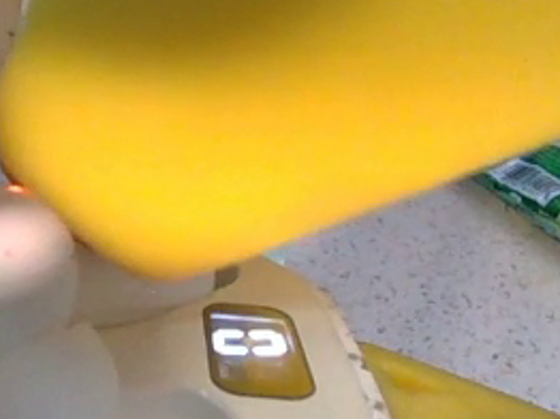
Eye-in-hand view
- Is the point at (x=54, y=392) nearer to the point the photo was taken from than the point at (x=424, y=216)?
- yep
- What depth would a depth sensor at the camera report for the point at (x=428, y=298)? Give it in m. Answer in a sentence.
- The point at (x=428, y=298) has a depth from the camera of 0.365m.
- distance camera the point at (x=131, y=334)
Give it in m. Answer in a sentence.
- Looking through the camera, the point at (x=131, y=334) is about 0.072m away.
- Please tell me the depth of the point at (x=54, y=65) as seen from the camera. Give it in m. Answer in a sentence.
- The distance from the camera to the point at (x=54, y=65) is 0.043m.
- Work out how far the point at (x=257, y=24) is from the camera's viewpoint. Give it in m. Answer in a sentence.
- The camera is separated from the point at (x=257, y=24) by 0.039m.
- What's the z-distance of the point at (x=454, y=396) from the camera? Give it in m. Answer in a sentence.
- Along the camera's viewing axis, the point at (x=454, y=396) is 0.080m out.
- Checking: how far is the point at (x=131, y=334) from the point at (x=424, y=216)? Give it in m. Answer in a sentence.
- The segment joining the point at (x=131, y=334) and the point at (x=424, y=216) has a length of 0.350m.
- The point at (x=54, y=65) to the point at (x=257, y=24), how far? Give it in m. Tell me briefly.
- Straight-line distance, the point at (x=54, y=65) to the point at (x=257, y=24): 0.012m.
